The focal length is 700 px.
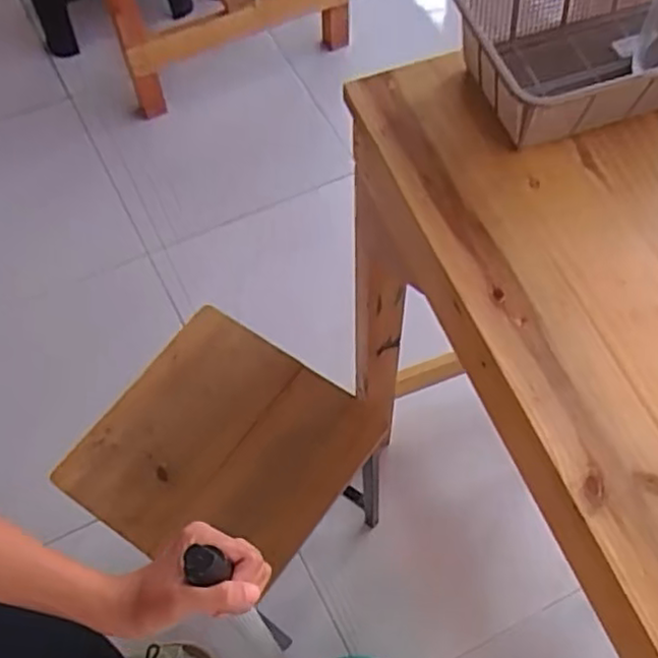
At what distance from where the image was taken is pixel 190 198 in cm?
165.3

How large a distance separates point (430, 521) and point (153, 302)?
72.5cm

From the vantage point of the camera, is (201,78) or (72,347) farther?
(201,78)

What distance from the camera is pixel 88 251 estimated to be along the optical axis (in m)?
1.54

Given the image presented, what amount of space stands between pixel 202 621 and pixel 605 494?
0.81 meters

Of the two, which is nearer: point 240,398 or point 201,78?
point 240,398

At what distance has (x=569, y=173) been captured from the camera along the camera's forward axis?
0.60 metres

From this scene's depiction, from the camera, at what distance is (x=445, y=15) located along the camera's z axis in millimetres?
1848

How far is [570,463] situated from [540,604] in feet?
2.34

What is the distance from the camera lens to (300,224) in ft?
5.00

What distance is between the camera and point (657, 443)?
18.73 inches

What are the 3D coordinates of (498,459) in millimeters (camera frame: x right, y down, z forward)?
(290, 223, 1156)

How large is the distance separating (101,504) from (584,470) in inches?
21.55

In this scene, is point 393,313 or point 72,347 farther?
point 72,347

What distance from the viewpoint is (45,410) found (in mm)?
1438

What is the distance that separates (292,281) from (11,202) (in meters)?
0.68

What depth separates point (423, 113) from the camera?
63.3 centimetres

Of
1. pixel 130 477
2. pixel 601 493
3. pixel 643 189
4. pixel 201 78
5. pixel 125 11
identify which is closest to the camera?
pixel 601 493

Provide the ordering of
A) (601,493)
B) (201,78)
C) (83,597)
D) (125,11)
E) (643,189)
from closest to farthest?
(83,597) < (601,493) < (643,189) < (125,11) < (201,78)

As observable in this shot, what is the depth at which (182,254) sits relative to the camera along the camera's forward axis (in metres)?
1.48

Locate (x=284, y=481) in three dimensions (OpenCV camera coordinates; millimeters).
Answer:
(-50, 173, 771)

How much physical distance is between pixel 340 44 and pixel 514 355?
1439 millimetres

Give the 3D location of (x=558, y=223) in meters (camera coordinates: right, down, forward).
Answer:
(0.188, -0.083, 0.581)
